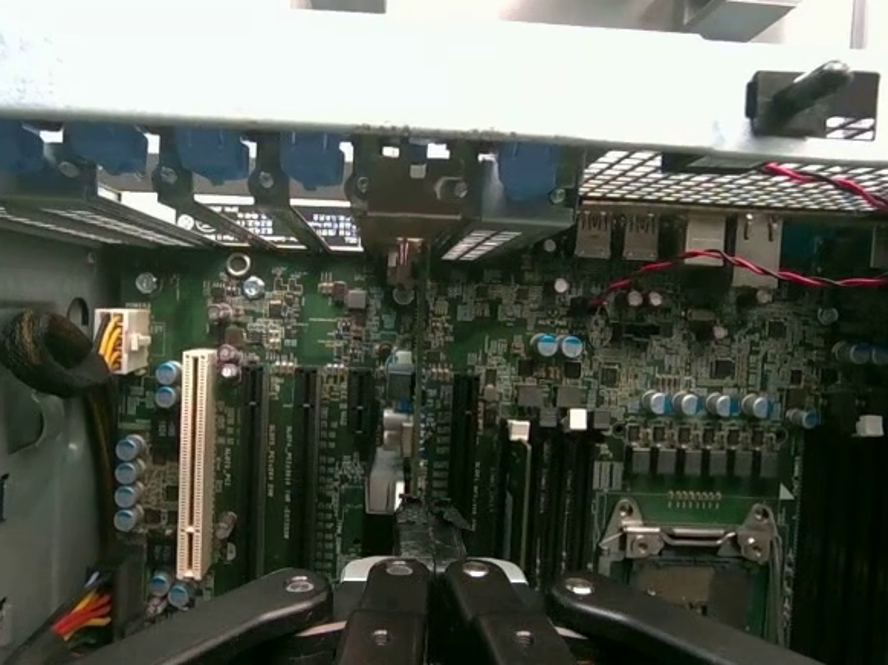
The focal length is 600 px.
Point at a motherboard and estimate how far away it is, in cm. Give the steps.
Location: (610, 430)
Opposite edges: (121, 407), (804, 436)
Apparent span = √((804 - 121)² + (436 - 407)²) = 684 px
Physical span ≈ 27.3 cm
Depth = focal length · physical span / apparent span = 600 · 27.3 / 684 = 23.9 cm
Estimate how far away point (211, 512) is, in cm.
23.4
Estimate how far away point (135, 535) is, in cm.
23.5
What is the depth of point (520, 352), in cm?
23.8
